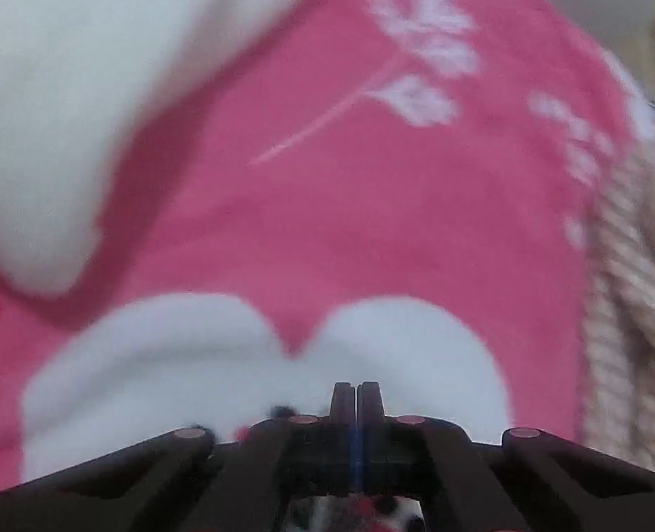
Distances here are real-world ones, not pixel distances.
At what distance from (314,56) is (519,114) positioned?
13.0cm

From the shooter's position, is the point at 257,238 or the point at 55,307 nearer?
the point at 55,307

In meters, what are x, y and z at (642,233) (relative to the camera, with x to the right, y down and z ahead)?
(0.168, -0.018, 0.243)

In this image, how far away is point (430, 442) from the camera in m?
0.090

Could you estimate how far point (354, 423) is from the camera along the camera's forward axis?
0.105m

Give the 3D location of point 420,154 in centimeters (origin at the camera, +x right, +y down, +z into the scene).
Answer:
(4.3, -5.3, 23.9)

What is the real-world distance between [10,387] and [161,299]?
0.189ft

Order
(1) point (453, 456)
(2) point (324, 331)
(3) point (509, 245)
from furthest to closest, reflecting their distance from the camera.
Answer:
(3) point (509, 245)
(2) point (324, 331)
(1) point (453, 456)

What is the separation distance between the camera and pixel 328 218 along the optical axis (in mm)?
204

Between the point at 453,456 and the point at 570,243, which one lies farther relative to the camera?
the point at 570,243

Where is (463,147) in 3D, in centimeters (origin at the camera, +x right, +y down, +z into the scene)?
(6.8, -6.0, 25.3)

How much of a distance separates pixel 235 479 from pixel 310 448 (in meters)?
0.021

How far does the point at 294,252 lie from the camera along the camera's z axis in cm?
19.2

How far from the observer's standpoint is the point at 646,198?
0.247m

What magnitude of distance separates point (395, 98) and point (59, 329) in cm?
18.3

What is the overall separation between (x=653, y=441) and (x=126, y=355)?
9.03 inches

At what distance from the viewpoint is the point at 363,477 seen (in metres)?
0.092

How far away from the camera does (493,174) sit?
255 millimetres

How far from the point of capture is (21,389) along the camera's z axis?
0.443ft

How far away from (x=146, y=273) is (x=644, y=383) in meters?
0.234

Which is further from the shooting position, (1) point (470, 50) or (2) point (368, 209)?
(1) point (470, 50)

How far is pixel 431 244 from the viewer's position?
221 millimetres

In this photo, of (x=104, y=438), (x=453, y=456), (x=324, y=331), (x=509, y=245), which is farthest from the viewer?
(x=509, y=245)
